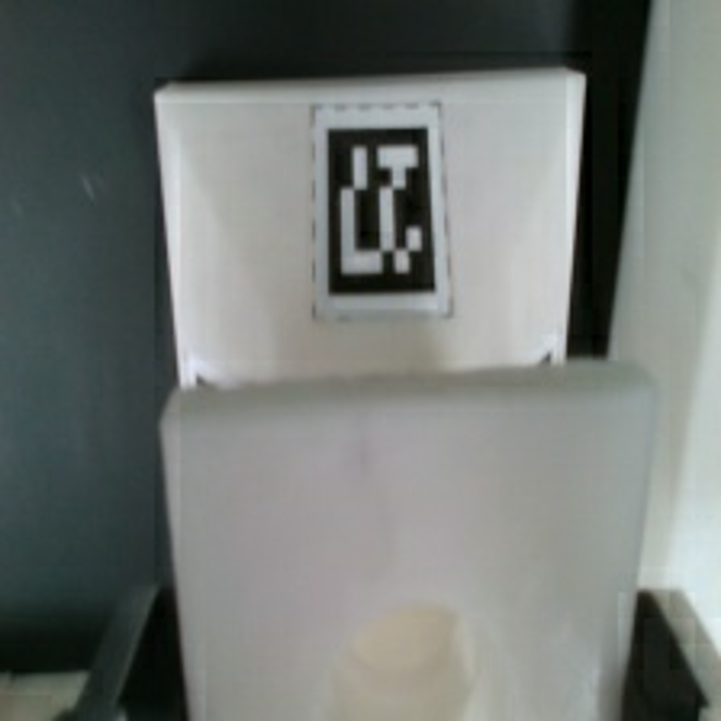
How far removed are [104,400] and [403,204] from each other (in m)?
0.075

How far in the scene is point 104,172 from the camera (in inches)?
4.33

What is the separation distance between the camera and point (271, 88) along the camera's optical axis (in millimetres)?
107

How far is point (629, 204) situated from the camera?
0.119 meters

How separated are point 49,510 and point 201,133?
0.066 metres

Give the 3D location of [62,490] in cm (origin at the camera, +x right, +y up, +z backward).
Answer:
(-7.3, -1.9, -12.3)

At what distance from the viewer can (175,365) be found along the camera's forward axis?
0.392 feet

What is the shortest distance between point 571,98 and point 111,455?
0.116 metres

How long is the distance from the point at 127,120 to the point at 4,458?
56 mm

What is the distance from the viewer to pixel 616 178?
0.119 m

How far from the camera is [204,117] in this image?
0.347 ft

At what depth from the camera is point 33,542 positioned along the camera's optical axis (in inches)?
4.94

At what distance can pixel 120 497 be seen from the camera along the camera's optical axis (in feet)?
0.411

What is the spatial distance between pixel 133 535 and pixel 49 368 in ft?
0.097

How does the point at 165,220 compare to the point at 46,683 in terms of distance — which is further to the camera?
the point at 46,683

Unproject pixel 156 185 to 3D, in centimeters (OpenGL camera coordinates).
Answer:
(-4.6, 2.1, -11.1)

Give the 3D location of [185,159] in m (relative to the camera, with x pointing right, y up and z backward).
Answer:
(-0.038, 0.023, -0.106)

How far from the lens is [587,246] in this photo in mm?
121

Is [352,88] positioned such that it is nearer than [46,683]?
Yes
